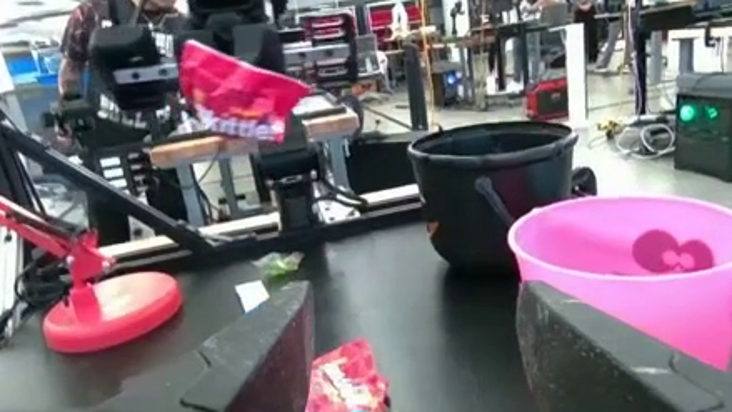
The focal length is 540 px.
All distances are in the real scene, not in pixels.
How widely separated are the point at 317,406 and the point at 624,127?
4225mm

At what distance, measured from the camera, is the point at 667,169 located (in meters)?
3.43

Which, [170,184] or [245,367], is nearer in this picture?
[245,367]

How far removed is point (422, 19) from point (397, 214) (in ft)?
14.18

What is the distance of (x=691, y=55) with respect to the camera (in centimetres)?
355.4

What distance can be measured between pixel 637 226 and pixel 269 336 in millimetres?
392

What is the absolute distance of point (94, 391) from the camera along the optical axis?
0.47 metres

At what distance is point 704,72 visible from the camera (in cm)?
358.6

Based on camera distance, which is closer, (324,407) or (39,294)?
(324,407)

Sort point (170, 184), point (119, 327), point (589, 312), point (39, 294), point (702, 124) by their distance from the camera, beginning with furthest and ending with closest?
1. point (702, 124)
2. point (170, 184)
3. point (39, 294)
4. point (119, 327)
5. point (589, 312)

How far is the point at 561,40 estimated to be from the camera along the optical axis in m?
4.92

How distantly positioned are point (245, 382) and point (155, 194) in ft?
7.42

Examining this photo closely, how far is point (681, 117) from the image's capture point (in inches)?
133.08

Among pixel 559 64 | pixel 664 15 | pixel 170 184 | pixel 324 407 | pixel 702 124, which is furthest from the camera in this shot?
pixel 559 64

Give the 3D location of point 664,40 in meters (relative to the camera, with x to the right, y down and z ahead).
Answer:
(2.136, -1.180, 3.905)

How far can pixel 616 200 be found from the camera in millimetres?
409

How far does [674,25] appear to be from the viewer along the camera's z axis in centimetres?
356.1

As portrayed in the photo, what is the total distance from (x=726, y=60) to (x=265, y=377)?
171.21 inches

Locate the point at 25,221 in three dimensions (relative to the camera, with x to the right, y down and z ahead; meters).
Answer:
(-0.363, 0.016, 0.574)

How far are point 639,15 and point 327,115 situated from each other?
2659mm

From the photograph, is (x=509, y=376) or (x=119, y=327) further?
(x=119, y=327)

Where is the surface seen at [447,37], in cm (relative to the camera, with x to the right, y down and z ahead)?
(71.8, -148.0, 482.4)

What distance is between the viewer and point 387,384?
1.342ft
